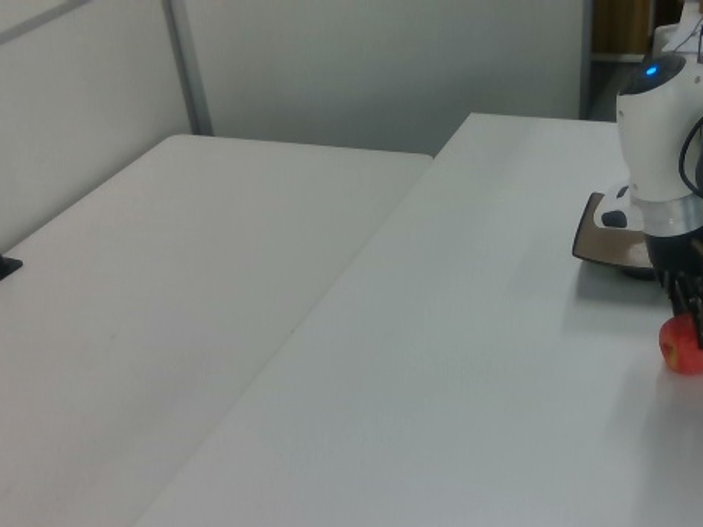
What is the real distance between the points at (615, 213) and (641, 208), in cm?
3.7
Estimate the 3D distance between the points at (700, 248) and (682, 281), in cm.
5.6
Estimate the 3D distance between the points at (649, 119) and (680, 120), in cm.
3.3
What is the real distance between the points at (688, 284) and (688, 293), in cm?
1.8
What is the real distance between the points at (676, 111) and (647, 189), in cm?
9.3
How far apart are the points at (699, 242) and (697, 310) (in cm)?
9.4
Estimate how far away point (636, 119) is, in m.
0.947
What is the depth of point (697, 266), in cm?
105.8
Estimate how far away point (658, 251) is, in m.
1.060
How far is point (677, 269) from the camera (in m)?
1.062
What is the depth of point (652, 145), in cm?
95.7
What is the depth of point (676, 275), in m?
1.108
